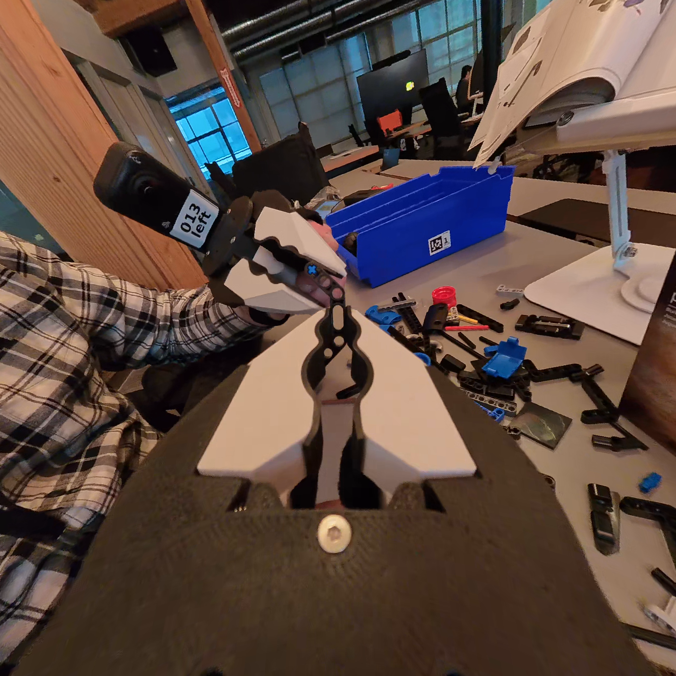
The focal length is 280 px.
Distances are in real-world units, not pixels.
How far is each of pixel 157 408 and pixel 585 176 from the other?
2795 mm

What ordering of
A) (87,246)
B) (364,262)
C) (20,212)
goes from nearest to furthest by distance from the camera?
(364,262) → (87,246) → (20,212)

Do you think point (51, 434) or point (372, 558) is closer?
point (372, 558)

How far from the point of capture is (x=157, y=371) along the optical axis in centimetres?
64.0

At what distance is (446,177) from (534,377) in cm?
52.2

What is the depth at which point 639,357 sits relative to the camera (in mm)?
185

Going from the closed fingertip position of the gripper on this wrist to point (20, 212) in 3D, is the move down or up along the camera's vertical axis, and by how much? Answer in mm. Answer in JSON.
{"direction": "up", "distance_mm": 1065}

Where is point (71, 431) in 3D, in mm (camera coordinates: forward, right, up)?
(260, -245, -86)

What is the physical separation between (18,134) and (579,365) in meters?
0.910

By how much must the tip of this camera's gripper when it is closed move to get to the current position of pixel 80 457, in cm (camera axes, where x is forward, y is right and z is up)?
(11.1, -23.9, -12.6)

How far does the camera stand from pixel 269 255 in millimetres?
221

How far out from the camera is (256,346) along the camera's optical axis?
442 millimetres

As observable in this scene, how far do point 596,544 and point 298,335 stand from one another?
0.693 ft

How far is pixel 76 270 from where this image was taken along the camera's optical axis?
337 millimetres

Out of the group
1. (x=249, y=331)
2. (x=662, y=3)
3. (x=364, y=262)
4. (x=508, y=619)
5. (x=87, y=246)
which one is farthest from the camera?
(x=87, y=246)

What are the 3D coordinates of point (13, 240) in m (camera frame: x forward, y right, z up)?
(0.298, -0.340, 0.103)

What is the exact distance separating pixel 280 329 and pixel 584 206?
22.14 inches

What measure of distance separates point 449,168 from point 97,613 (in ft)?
2.369

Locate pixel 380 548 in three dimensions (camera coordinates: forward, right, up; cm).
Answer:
(4.8, 0.7, -3.5)

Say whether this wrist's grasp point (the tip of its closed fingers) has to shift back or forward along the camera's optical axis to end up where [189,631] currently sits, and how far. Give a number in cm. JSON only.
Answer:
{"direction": "back", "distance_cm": 11.3}

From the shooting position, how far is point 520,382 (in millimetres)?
255

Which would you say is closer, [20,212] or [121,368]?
[121,368]

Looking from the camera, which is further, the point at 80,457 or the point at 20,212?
the point at 20,212

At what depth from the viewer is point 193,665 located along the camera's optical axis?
0.037 meters

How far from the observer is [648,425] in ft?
0.638

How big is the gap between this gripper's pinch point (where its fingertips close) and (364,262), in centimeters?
33.2

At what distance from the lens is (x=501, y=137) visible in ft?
0.963
